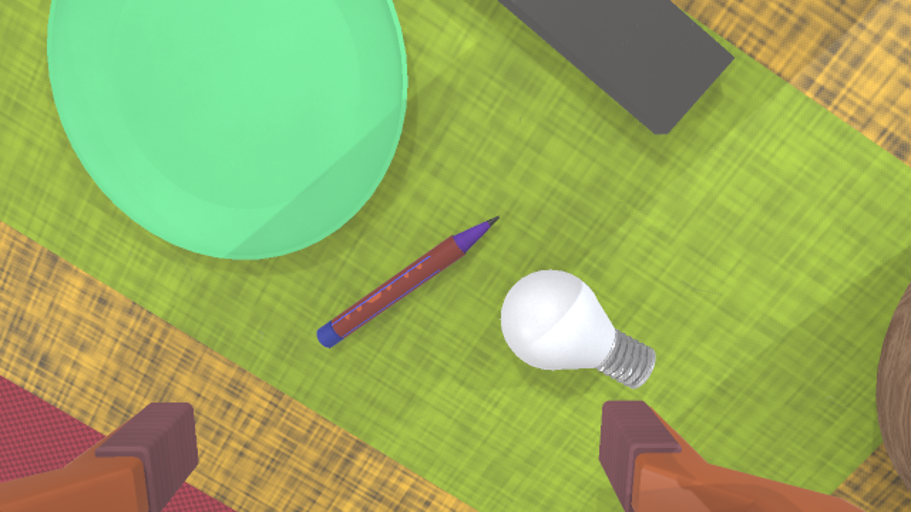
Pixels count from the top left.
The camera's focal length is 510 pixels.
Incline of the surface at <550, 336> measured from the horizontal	6 degrees
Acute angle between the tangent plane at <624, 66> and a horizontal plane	0 degrees
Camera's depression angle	76 degrees
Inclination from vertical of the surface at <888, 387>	12 degrees
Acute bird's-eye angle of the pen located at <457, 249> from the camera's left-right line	36 degrees
